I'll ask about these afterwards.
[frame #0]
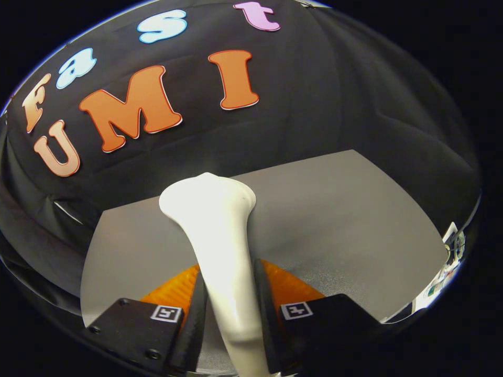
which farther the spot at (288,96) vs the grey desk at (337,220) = the spot at (288,96)
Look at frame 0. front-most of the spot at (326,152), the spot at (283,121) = the spot at (283,121)
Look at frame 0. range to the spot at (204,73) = 535 mm
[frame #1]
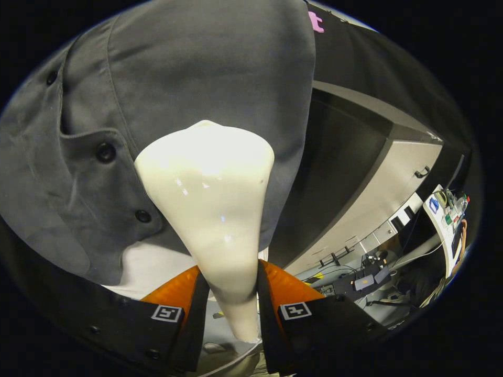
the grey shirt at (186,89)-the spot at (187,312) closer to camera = the spot at (187,312)
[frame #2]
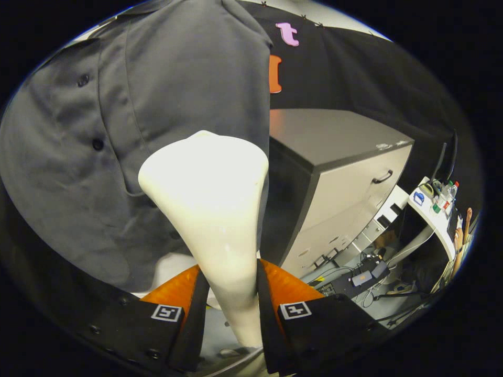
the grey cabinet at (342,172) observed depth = 252 mm
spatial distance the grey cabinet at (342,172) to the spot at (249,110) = 181 mm
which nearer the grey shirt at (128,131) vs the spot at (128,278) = the grey shirt at (128,131)
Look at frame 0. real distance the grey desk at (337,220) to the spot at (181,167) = 731 mm
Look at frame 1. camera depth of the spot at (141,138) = 103 mm
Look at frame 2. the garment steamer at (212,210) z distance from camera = 107 mm
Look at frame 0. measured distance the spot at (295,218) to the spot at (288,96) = 792 mm
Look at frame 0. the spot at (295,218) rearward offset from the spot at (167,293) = 140 mm
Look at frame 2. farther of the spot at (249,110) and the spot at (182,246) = the spot at (182,246)
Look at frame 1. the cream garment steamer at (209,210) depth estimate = 110 mm
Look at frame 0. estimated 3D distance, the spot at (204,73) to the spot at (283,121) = 475 mm
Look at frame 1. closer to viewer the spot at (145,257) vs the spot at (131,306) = the spot at (131,306)
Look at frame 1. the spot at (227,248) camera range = 110 mm
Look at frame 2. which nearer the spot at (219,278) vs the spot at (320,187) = the spot at (219,278)
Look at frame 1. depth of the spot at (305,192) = 222 mm
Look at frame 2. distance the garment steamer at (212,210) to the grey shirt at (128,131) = 160 mm
